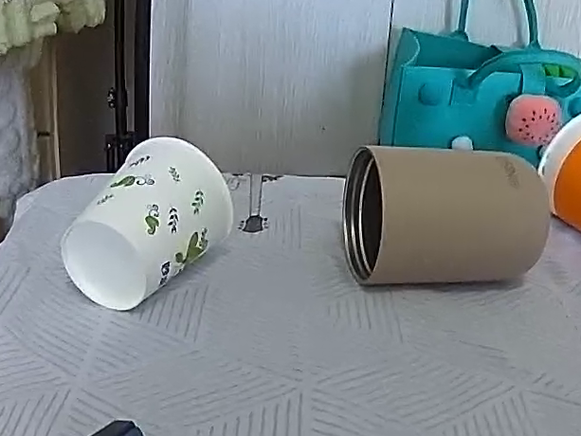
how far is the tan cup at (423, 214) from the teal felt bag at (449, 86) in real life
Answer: About 51.7 cm
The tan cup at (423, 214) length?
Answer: About 11.6 cm
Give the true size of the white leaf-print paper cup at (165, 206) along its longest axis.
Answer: About 9.6 cm
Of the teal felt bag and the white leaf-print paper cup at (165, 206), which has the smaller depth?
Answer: The white leaf-print paper cup
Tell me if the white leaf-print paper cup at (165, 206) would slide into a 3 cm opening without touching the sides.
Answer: No
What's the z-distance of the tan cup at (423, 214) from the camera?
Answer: About 35.5 cm
